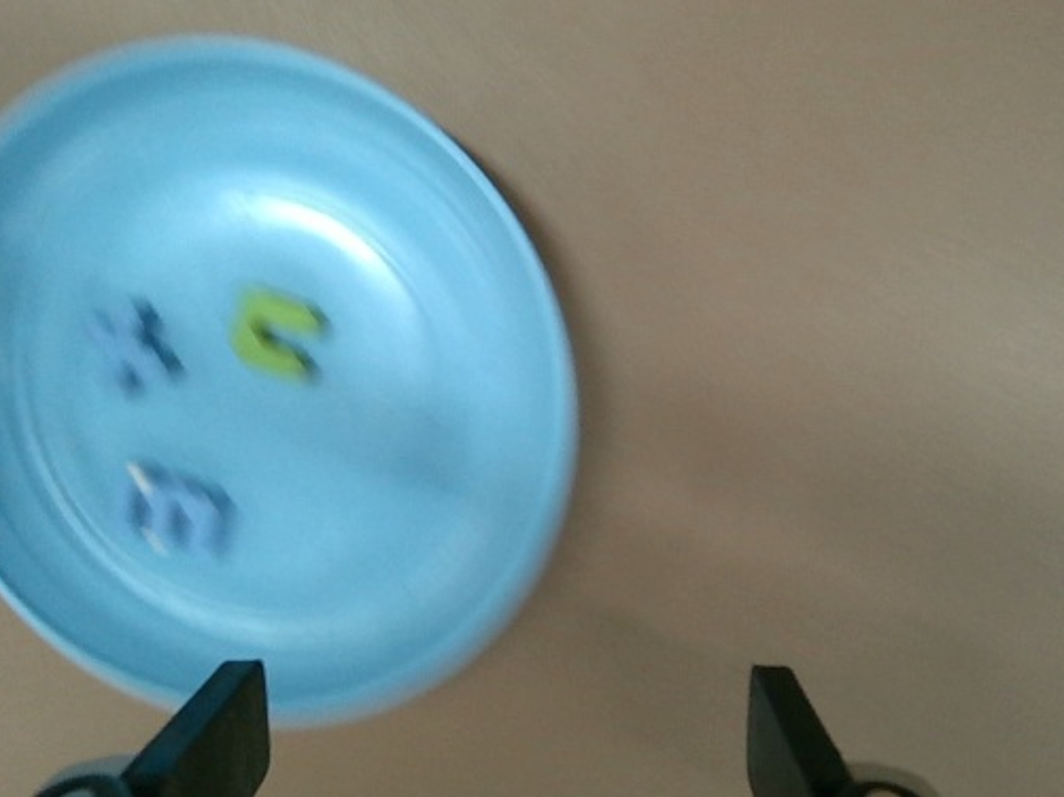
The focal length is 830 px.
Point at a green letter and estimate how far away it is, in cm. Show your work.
Pixel: (277, 330)
Edges: (266, 373), (291, 298)
Size in pixels = √((291 - 266)² + (373 - 298)²) = 79 px
Physical size ≈ 2.4 cm
Distance from the camera = focal length · physical size / size in pixels = 830 · 2.4 / 79 = 25.2 cm
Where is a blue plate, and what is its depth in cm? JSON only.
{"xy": [245, 370], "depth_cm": 25.7}
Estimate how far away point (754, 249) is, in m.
0.24
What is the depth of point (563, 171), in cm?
24.3
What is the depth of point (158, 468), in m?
0.27
